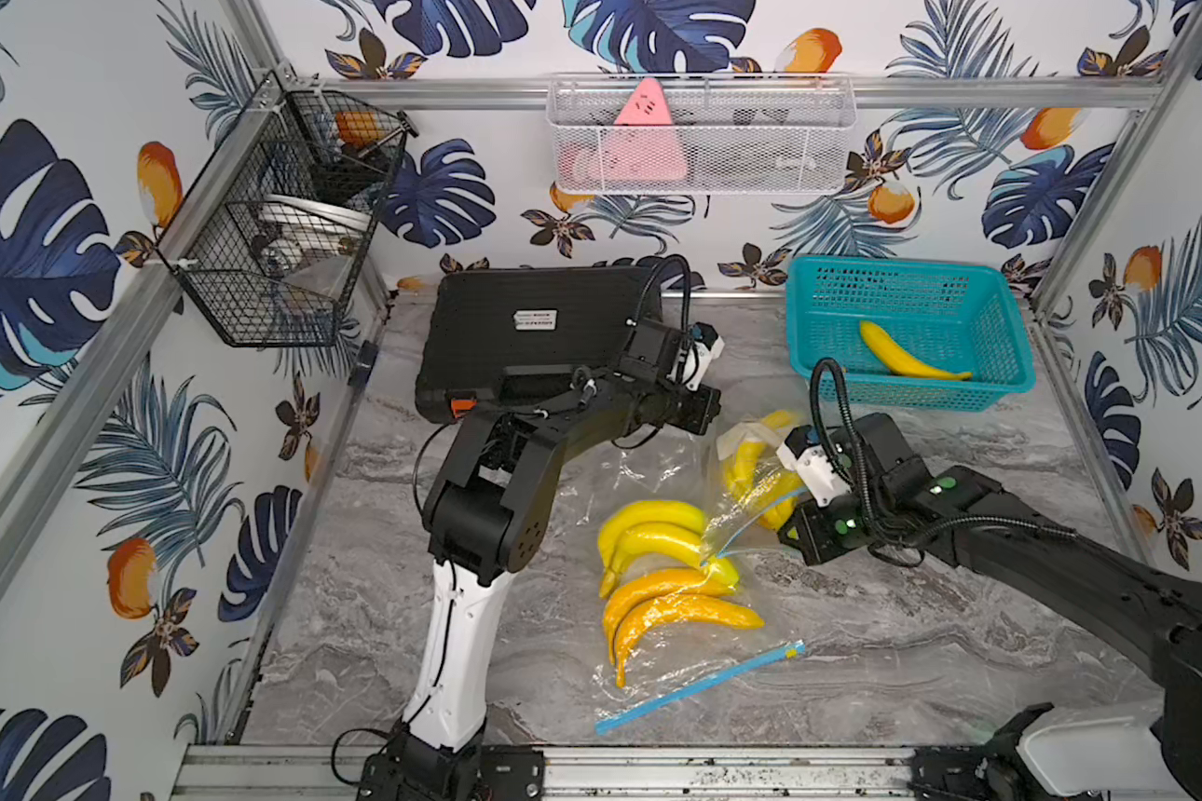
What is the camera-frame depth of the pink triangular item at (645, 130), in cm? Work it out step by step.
True size ≈ 13.6 cm
Edge pixels: (645, 77), (645, 183)
Size in pixels = 183 − 77 = 106 px
Focal length ≈ 700 px
Depth = focal length × true size ÷ size in pixels = 700 × 13.6 ÷ 106 = 89.8 cm
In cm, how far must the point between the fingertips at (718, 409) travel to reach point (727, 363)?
13.7
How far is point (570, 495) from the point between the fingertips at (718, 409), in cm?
25.1
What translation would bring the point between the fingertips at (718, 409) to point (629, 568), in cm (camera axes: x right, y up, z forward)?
-12.5, -20.4, -11.8
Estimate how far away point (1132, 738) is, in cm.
52.0
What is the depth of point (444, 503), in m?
0.593
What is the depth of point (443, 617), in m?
0.613
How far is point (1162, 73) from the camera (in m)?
0.933
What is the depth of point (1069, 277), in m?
1.179
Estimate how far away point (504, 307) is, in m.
1.133
